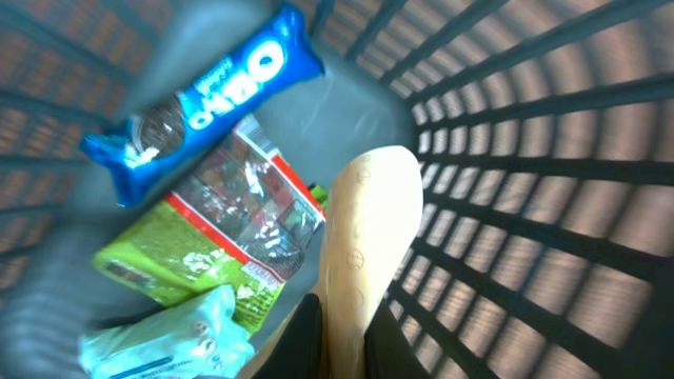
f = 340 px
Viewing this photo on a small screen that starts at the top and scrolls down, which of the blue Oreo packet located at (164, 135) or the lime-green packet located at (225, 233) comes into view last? the lime-green packet
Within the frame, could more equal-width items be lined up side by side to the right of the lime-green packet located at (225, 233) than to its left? yes
